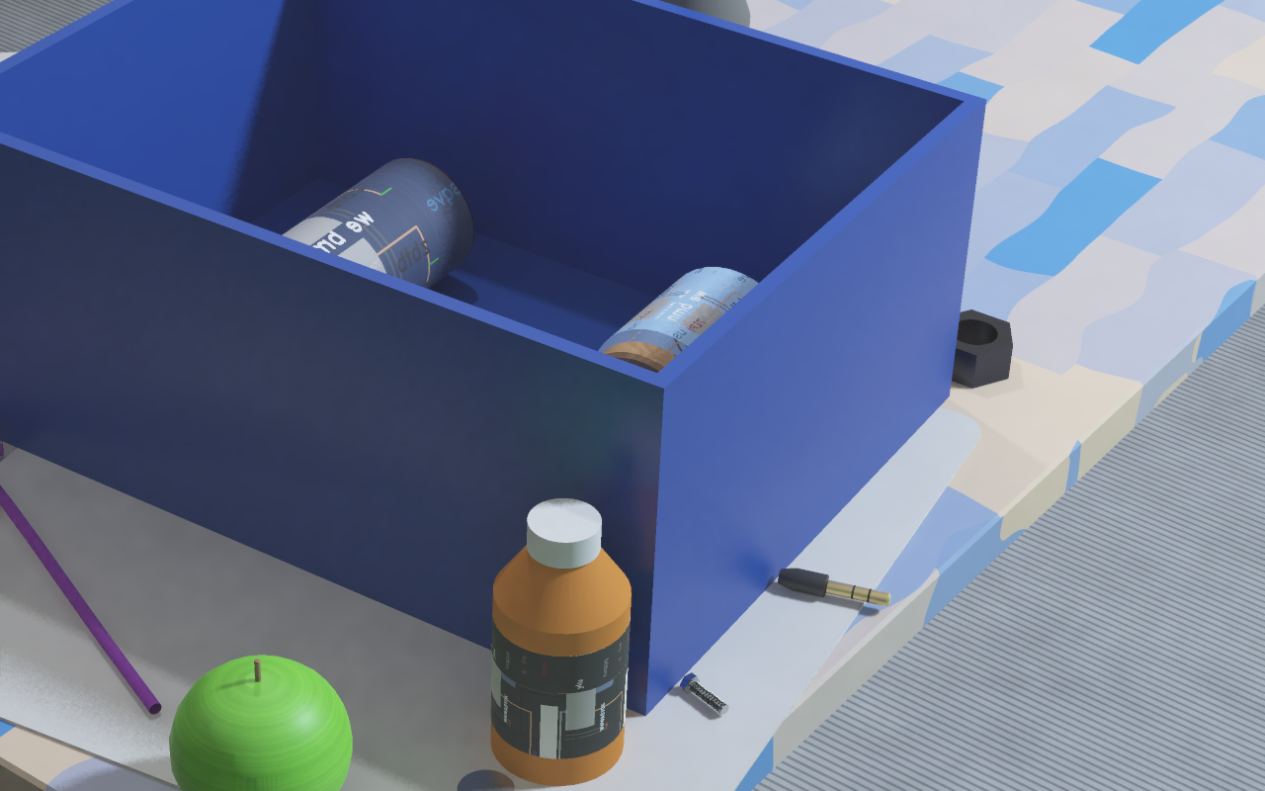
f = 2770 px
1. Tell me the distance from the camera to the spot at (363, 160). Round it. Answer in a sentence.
Looking through the camera, the spot at (363, 160) is about 1.5 m away.
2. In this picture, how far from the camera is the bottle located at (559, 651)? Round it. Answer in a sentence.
The estimated depth of the bottle located at (559, 651) from the camera is 1.1 m.
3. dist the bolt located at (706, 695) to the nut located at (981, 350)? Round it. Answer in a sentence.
The bolt located at (706, 695) and the nut located at (981, 350) sit about 0.3 m from each other.
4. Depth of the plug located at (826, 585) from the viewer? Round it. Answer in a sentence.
The photo places the plug located at (826, 585) at a depth of 1.3 m.
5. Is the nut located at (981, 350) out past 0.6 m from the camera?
yes
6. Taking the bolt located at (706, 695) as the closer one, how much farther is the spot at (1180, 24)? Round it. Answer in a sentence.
The spot at (1180, 24) is more remote from the camera than the bolt located at (706, 695) by 0.6 m.
